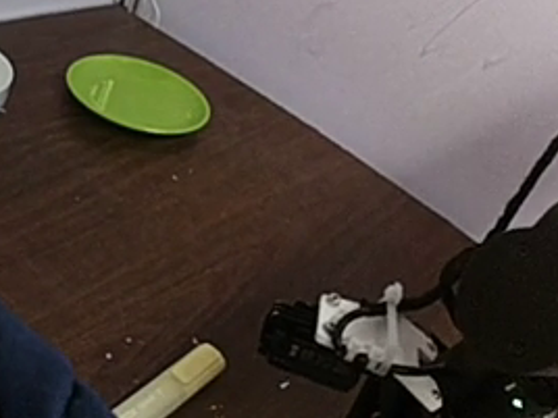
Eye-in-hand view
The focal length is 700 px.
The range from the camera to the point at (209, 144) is 27.6 inches.
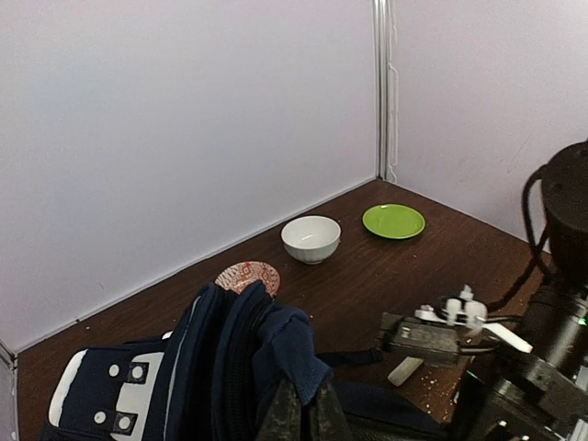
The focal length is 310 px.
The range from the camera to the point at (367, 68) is 31.8 inches.
